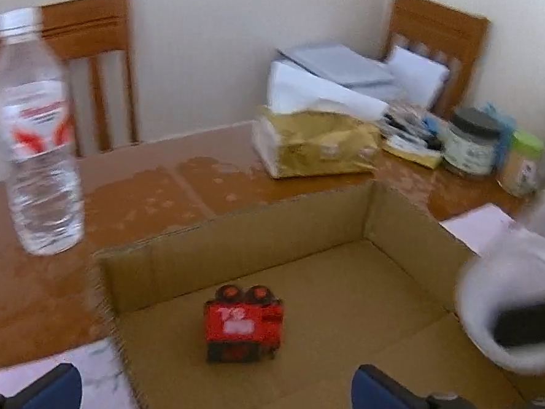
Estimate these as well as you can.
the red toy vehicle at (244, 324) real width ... 5 centimetres
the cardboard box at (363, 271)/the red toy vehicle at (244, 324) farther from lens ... The cardboard box
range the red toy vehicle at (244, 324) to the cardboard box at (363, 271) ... 14 centimetres
